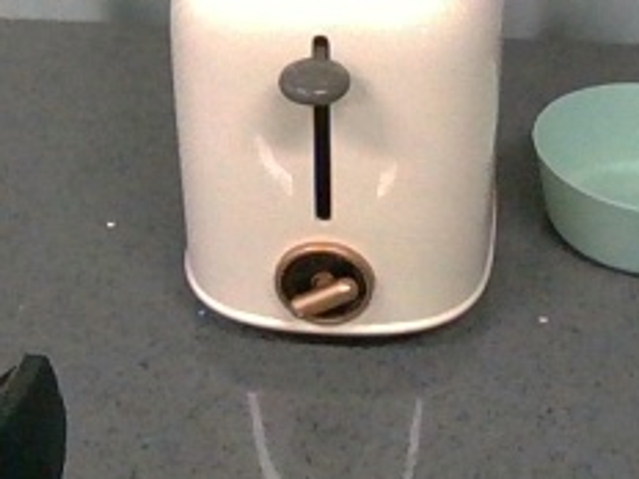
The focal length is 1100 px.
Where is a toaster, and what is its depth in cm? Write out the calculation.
Position in the image: (334, 67)
Edge pixels: (174, 83), (497, 83)
Apparent size = 497 - 174 = 323 px
Physical size ≈ 12.1 cm
Distance = focal length × physical size / apparent size = 1100 × 12.1 / 323 = 41.2 cm
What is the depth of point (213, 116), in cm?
40.8
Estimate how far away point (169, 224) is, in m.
0.543
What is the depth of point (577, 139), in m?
0.577
